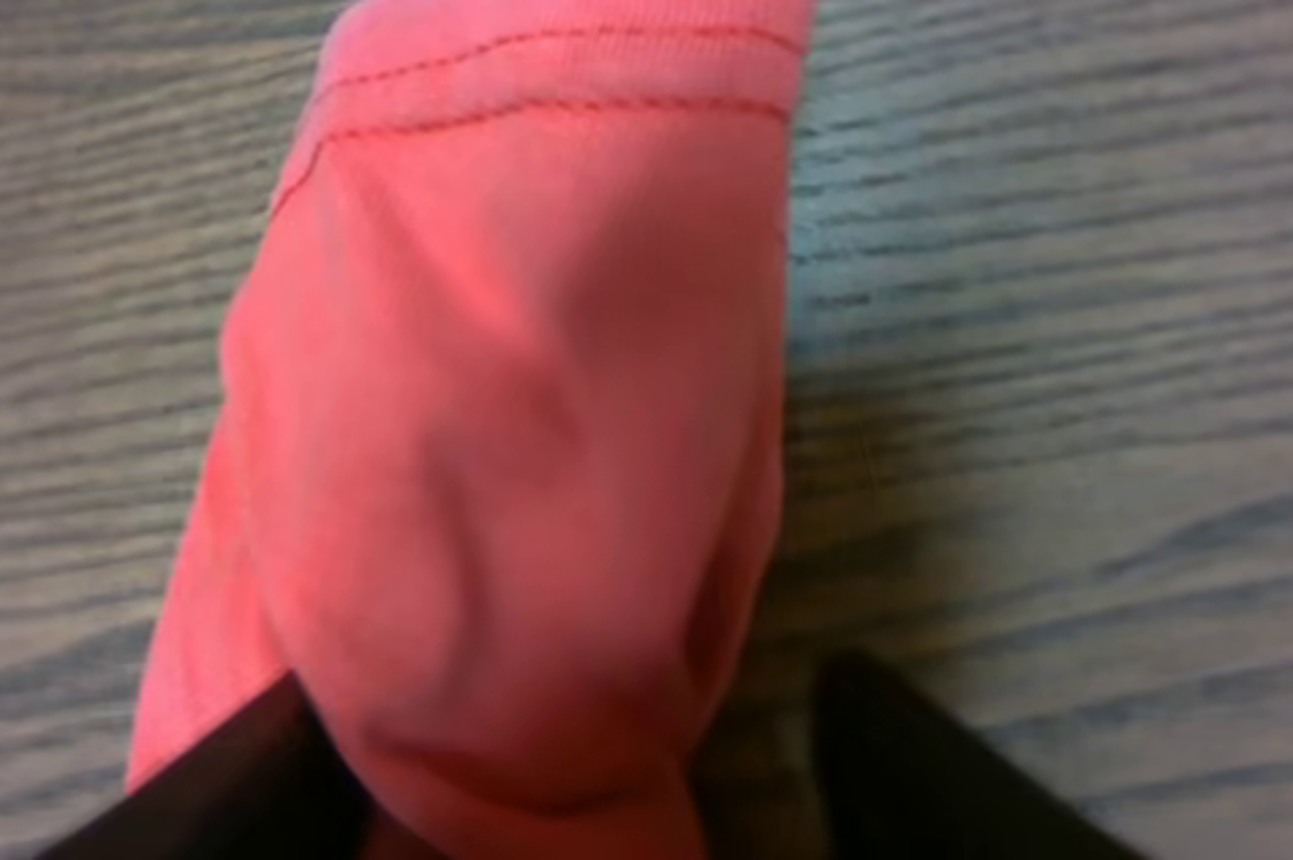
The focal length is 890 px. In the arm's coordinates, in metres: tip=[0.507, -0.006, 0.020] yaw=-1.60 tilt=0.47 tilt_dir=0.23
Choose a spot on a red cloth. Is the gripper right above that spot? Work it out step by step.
Red cloth: at (480, 537)
Where the gripper would land: (589, 690)
Gap right in the image ≈ -0.009 m
Gap up in the image ≈ 0.019 m
Image right, in the arm's axes = (cos(yaw), sin(yaw)) = (cos(-1.60), sin(-1.60)) = (-0.029, -1.000)
Image up, in the arm's axes = (-sin(yaw), cos(yaw)) = (1.000, -0.029)
Move = gap right × image right + gap up × image up = -0.009 × (-0.029, -1.000) + 0.019 × (1.000, -0.029) = (0.019, 0.008) m
New position = tip + move = (0.507, -0.006) + (0.019, 0.008) = (0.526, 0.002) m
Distance to move = √(0.019² + 0.008²) = 0.021 m
Lined up (within 0.02 m)? 0.021 ≥ 0.02, so no
